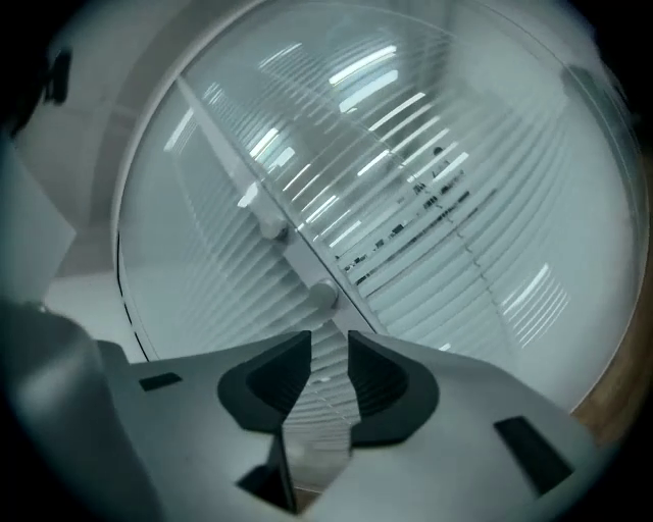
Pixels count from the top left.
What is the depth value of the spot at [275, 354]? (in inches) 2.7 in
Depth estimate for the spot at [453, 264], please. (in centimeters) 16.3 cm
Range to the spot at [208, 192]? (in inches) 10.6 in
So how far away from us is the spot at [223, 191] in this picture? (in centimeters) 25.6 cm
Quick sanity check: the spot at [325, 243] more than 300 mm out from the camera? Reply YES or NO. NO
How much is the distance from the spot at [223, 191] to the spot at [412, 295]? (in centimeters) 36.9 cm
